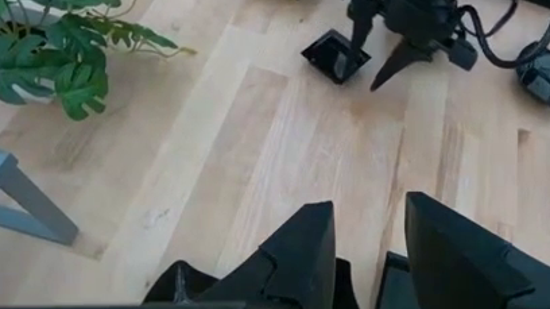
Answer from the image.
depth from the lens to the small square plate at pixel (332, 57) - 20 inches.
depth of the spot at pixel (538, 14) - 24 inches.
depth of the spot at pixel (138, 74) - 19 inches.
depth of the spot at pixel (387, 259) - 16 inches.
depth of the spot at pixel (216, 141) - 18 inches.
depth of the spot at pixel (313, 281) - 3 inches.
